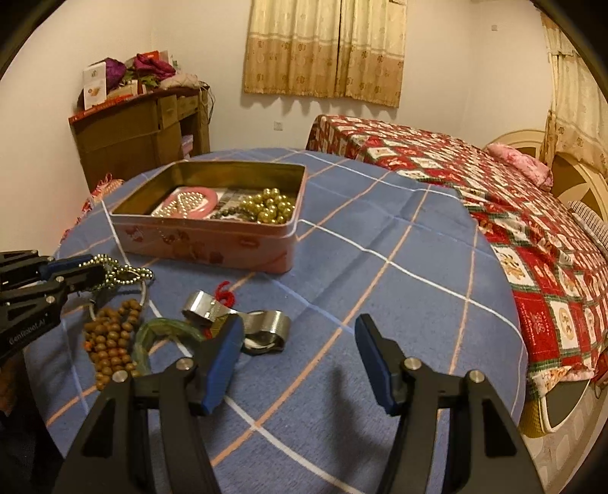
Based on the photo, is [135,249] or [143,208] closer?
[135,249]

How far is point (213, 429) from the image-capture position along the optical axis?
3.94 inches

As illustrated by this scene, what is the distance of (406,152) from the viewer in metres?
0.584

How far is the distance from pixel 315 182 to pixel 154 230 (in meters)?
0.250

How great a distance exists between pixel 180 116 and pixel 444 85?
265.1 centimetres

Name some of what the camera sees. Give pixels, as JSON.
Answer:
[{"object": "metal rings", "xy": [261, 326]}, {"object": "red patterned quilt", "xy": [494, 182]}]

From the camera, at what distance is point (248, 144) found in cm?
209.6

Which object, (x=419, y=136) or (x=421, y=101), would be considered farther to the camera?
(x=421, y=101)

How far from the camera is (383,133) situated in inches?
32.58

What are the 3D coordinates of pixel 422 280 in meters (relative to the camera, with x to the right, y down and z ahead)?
(0.120, 0.020, 0.199)

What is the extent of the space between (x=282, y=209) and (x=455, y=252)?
20.7cm

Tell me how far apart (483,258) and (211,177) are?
379mm

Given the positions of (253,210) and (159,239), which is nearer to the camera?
(159,239)

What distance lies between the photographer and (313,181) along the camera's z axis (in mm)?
357

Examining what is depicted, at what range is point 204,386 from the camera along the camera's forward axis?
0.214ft

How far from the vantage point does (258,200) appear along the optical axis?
26.8cm

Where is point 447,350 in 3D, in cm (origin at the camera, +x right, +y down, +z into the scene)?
(11.5, 6.9, 14.0)

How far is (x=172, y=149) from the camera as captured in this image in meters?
1.088
